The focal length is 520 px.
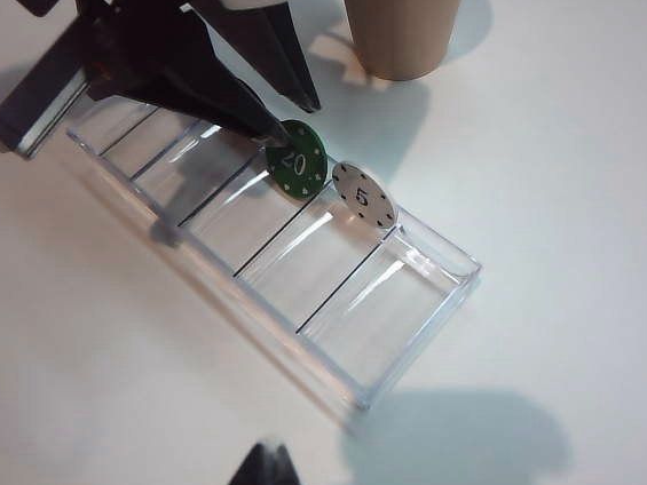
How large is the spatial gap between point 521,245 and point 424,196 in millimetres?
51

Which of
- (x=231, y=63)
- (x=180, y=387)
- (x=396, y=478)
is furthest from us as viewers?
(x=231, y=63)

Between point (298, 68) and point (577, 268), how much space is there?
0.503ft

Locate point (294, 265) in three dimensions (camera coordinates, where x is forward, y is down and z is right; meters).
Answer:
(0.253, 0.011, -0.014)

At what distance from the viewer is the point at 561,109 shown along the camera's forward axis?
0.274m

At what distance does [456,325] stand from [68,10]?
32.1 centimetres

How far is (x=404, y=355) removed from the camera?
0.229 metres

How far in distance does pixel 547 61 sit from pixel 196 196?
20.5 centimetres

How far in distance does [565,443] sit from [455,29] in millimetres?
226

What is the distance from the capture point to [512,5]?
308mm

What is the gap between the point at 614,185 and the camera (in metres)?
0.253

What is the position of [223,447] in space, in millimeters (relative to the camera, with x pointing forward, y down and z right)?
(221, 87, -42)

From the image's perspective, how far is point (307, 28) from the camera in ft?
1.045

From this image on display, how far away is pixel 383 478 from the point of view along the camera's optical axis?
21.0 cm

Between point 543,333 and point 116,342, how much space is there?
0.637 ft

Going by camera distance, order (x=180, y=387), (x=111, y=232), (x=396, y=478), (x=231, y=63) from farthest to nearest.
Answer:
(x=231, y=63)
(x=111, y=232)
(x=180, y=387)
(x=396, y=478)

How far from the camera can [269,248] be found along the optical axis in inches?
10.16

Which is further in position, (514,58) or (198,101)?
(514,58)

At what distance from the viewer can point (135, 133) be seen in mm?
298

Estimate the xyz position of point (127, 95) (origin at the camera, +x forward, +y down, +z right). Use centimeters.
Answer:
(21.2, -6.0, -8.0)

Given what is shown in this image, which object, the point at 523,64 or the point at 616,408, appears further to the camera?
the point at 523,64

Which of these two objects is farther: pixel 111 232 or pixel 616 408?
pixel 111 232

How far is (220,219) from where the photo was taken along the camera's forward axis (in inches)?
10.56
